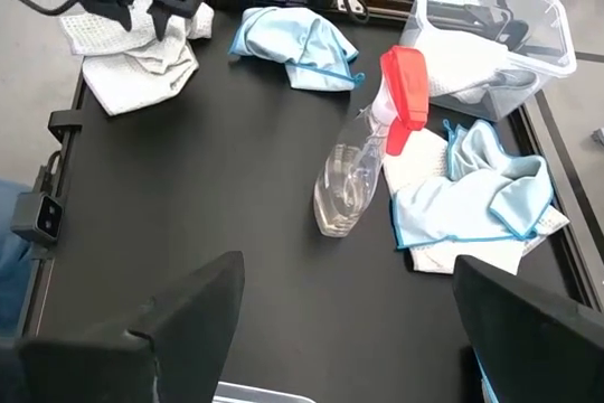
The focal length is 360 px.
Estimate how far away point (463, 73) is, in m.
0.565
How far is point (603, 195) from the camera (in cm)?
182.3
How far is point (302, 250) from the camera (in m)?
0.486
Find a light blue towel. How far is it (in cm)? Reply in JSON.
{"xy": [481, 205], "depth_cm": 53.1}
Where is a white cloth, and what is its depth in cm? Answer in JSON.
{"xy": [417, 166], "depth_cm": 57.9}
